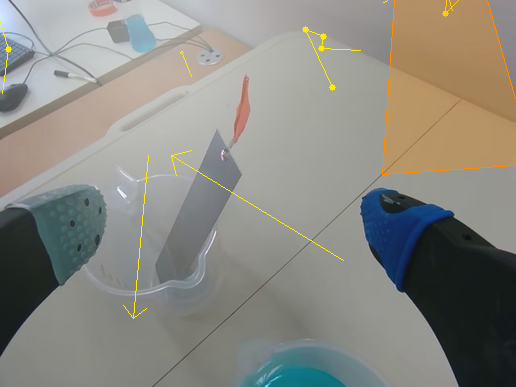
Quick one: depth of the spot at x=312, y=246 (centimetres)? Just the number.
28.7
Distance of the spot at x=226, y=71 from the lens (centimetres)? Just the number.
44.0
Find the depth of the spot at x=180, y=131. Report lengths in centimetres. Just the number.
38.2
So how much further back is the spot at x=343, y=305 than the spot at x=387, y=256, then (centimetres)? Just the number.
15.9
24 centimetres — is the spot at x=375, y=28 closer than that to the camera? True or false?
false
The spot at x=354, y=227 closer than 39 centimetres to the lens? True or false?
true
